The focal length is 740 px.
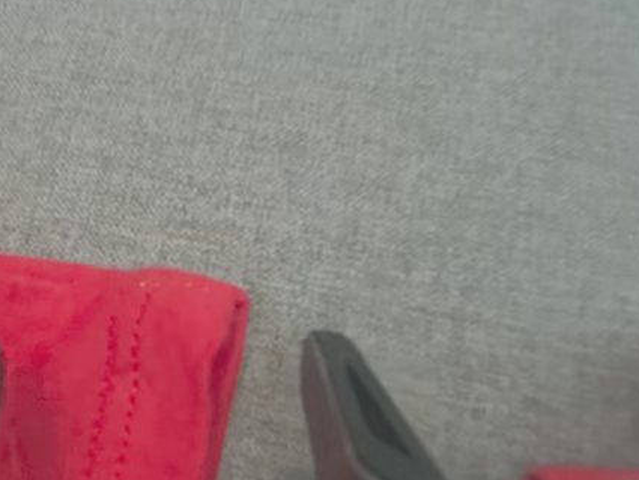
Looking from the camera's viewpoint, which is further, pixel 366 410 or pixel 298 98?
pixel 298 98

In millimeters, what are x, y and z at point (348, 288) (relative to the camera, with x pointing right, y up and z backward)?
(4, -8, -129)

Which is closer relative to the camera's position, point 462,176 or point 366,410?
point 366,410

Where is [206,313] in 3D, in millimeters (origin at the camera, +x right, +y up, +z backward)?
(-18, -12, -121)

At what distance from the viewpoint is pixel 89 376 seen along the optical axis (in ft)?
0.380

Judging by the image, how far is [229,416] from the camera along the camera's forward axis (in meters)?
0.119

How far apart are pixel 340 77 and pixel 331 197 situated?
0.024 meters

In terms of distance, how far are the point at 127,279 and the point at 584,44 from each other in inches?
3.71

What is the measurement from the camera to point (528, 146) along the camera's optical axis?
0.470ft

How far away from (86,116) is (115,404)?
54 mm

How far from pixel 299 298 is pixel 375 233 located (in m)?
0.018

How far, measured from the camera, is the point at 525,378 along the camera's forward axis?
12.8 cm

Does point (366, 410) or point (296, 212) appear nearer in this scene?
point (366, 410)

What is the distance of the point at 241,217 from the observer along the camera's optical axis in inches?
5.12

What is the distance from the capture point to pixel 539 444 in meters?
0.124

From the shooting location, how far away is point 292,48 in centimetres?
14.4

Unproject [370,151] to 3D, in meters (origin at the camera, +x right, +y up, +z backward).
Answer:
(0.008, 0.016, -0.138)

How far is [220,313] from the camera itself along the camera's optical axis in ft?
0.398

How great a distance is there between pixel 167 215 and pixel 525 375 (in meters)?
0.064

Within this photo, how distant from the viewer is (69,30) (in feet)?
0.468

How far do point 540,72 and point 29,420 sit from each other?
110 mm
